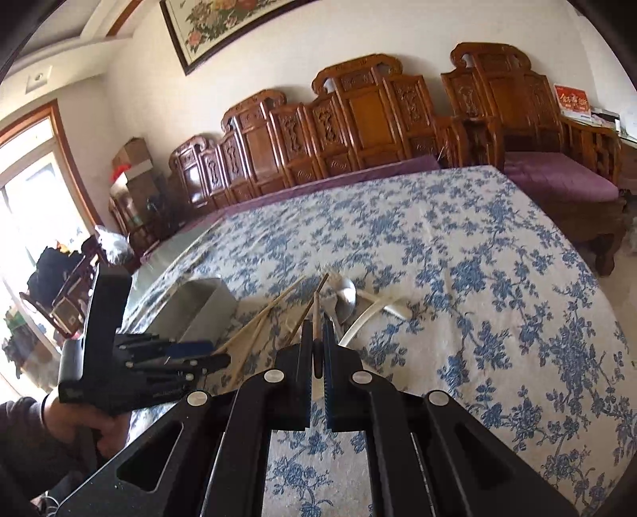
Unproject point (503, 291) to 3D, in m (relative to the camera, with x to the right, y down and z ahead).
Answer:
(0.218, 0.027, 0.226)

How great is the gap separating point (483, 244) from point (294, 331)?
0.292 meters

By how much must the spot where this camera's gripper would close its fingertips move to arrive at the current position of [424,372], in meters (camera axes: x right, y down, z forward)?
(0.098, 0.060, 0.068)

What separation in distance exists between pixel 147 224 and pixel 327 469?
2.157m

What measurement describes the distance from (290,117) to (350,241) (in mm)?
1206

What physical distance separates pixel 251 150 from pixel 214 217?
51.5 cm

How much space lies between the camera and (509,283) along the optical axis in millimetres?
229

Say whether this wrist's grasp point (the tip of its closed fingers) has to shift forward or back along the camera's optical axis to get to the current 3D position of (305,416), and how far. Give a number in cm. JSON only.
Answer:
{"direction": "back", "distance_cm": 6.5}

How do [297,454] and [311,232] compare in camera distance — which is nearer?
[297,454]

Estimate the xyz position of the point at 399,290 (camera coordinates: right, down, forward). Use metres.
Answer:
(0.103, 0.028, 0.295)

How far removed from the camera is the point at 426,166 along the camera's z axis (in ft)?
3.161

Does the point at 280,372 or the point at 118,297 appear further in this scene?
the point at 118,297

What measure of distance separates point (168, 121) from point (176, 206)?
793mm

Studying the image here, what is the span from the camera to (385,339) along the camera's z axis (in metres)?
0.246

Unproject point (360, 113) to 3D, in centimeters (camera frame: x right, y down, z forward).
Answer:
(23.3, -83.5, 111.4)

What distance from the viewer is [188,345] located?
0.768 ft

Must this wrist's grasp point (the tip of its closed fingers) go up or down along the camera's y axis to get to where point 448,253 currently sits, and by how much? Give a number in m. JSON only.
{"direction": "up", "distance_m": 0.058}

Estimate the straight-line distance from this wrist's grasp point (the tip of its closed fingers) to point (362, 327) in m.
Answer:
0.152

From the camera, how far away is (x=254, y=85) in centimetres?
122.3

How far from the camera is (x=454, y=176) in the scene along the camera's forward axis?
1.745 ft

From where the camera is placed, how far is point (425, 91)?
0.928 m

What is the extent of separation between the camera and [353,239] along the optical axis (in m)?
0.436

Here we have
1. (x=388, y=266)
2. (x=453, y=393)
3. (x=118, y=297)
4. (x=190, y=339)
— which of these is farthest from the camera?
(x=388, y=266)

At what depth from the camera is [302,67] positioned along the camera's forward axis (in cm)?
108.6

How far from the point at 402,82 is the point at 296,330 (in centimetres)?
132.0

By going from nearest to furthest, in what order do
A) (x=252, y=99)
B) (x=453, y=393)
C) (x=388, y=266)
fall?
(x=453, y=393) → (x=388, y=266) → (x=252, y=99)
